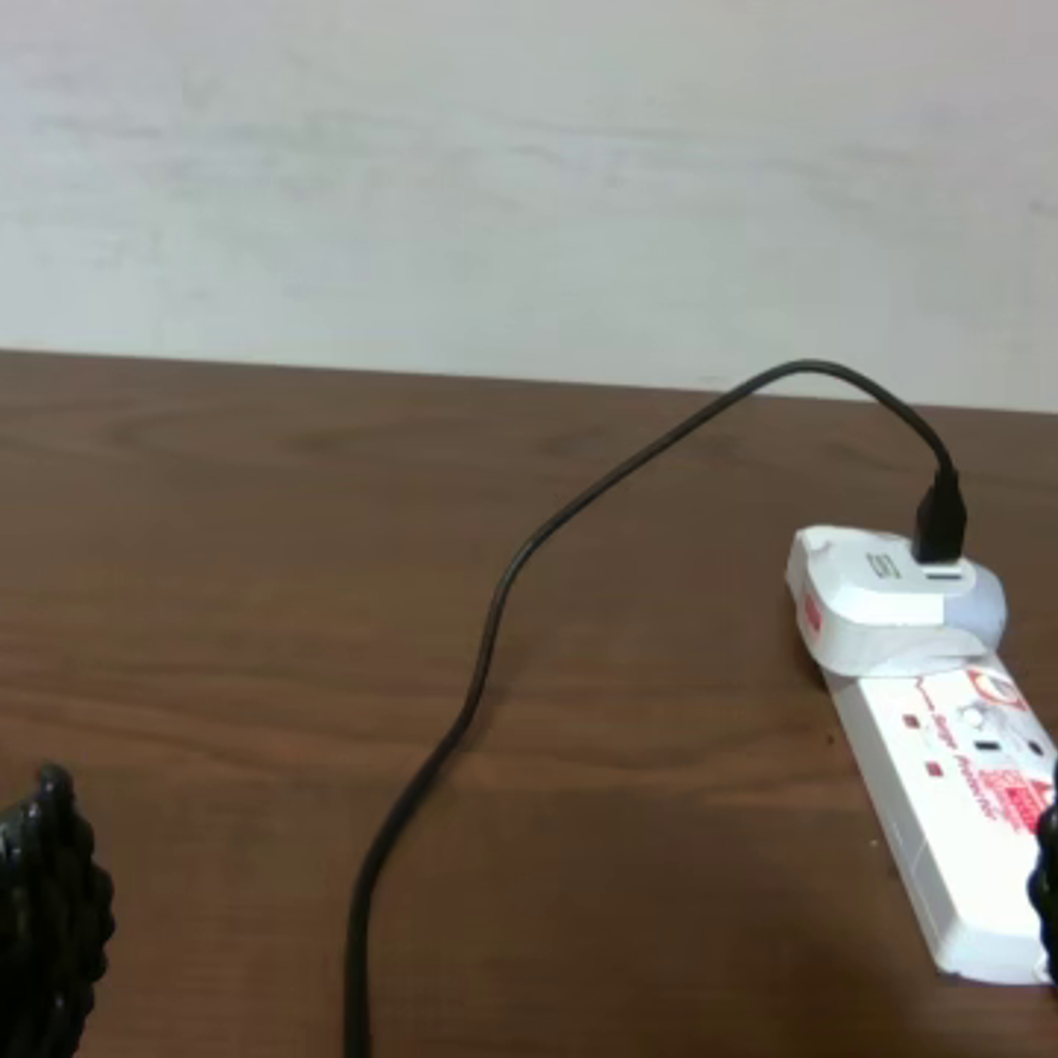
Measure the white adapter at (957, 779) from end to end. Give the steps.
Real size ~ 15.3 cm
Edges: (876, 534), (1025, 983)
Size in the image = sqrt((1025 - 876)**2 + (983 - 534)**2) = 473 px
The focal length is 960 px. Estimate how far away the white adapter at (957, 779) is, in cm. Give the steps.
Distance from the camera = focal length * real size / size in the image = 960 * 15.3 / 473 = 31.1 cm
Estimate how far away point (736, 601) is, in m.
0.416
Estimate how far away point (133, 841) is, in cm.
29.0
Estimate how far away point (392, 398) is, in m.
0.578
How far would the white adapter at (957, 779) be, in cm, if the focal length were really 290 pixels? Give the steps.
Distance from the camera = focal length * real size / size in the image = 290 * 15.3 / 473 = 9.4 cm
